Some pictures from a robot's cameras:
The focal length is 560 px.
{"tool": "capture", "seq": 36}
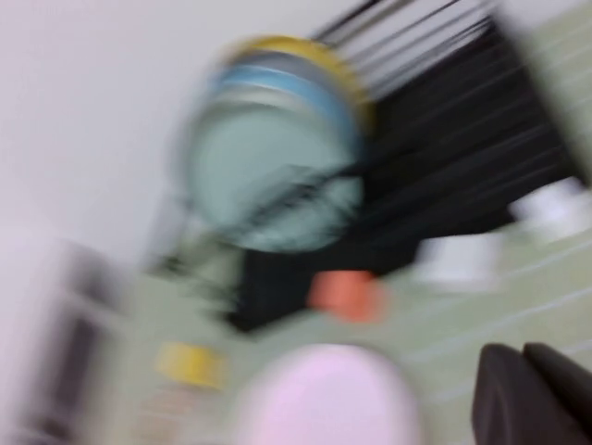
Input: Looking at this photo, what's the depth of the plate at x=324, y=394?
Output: 515 millimeters.
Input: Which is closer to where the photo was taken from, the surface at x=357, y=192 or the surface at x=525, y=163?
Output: The surface at x=525, y=163.
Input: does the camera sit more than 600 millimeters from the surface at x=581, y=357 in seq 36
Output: No.
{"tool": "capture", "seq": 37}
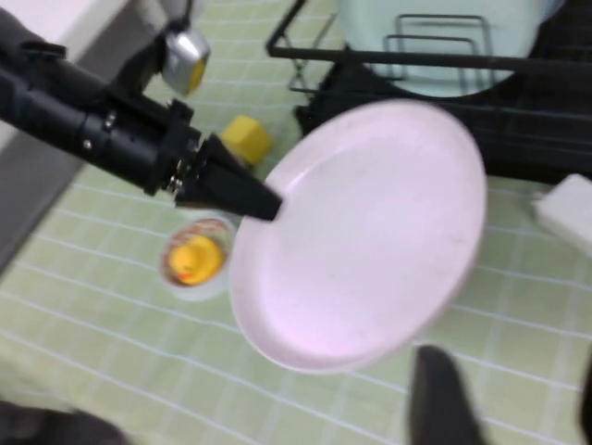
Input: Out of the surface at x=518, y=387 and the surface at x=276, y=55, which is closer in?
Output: The surface at x=518, y=387.
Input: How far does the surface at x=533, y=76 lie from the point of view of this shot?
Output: 537 millimeters.
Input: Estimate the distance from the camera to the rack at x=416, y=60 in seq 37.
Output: 452 millimeters.
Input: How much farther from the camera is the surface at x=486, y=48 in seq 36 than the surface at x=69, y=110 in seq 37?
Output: 303 millimeters.
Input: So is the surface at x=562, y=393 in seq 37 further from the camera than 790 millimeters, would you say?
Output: No.
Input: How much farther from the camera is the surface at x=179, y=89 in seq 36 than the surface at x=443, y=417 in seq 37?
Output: 674 millimeters.
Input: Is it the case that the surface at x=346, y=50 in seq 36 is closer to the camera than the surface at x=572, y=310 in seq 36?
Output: No.
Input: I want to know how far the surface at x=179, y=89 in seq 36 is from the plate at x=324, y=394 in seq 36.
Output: 461 millimeters.
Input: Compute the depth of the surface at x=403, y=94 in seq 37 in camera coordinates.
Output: 571 millimeters.
